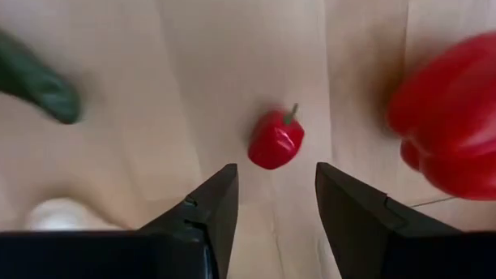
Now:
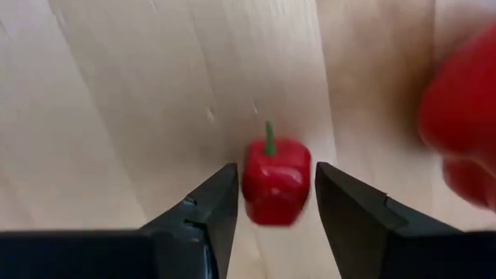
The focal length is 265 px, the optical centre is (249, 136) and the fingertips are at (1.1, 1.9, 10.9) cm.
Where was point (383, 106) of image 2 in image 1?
[365, 101]
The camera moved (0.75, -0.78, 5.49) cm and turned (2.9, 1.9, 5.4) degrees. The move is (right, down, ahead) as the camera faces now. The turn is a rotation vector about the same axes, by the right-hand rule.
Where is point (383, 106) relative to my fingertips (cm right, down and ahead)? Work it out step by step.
Same point in image 1: (365, 101)
Lens distortion: small
Without the rotation = (365, 101) rotated by (-2.9, -1.9, -5.4) degrees = (351, 105)
Disparity in x = 351 - 383 = -32 px
Pixels from centre = 351 - 249 = 102 px
Depth = (focal length * move right - pixels from centre * move ahead) / disparity = (265 * 0.75 - 102 * 5.49) / (-32) = (198.75 - 559.98) / (-32) = -361.23 / (-32) = 11.3 cm
Right of the camera = (x - centre x) * depth / focal length = (383 - 249) * 11.3 / 265 = 5.7 cm
Down from the camera = (y - centre y) * depth / focal length = (106 - 136) * 11.3 / 265 = -1.3 cm
Offset = (right, down, depth) - fingertips = (5.7, -1.3, 11.3) - (1.1, 1.9, 10.9) = (4.6, -3.2, 0.4) cm
Between the fingers? no
